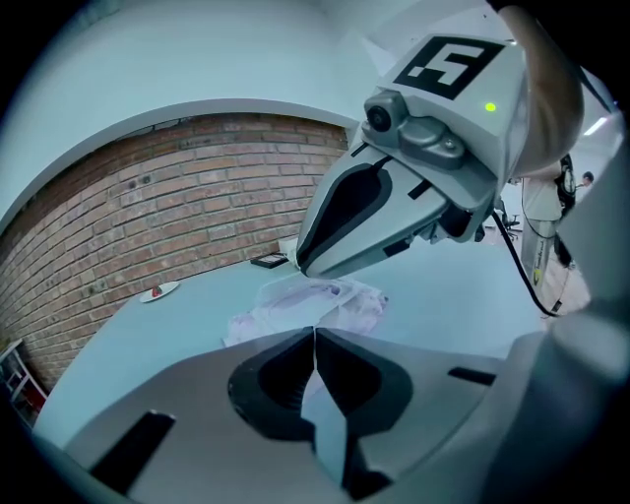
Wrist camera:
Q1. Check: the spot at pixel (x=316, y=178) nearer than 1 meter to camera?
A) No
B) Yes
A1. B

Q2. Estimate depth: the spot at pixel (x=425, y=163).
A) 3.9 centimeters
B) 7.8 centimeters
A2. B

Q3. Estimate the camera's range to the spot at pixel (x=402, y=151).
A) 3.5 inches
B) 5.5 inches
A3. A

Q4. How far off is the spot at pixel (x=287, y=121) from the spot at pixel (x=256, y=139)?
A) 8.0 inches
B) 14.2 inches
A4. A

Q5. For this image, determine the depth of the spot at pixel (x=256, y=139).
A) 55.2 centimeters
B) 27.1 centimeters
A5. A

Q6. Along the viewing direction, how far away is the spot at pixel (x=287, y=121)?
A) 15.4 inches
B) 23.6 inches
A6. B

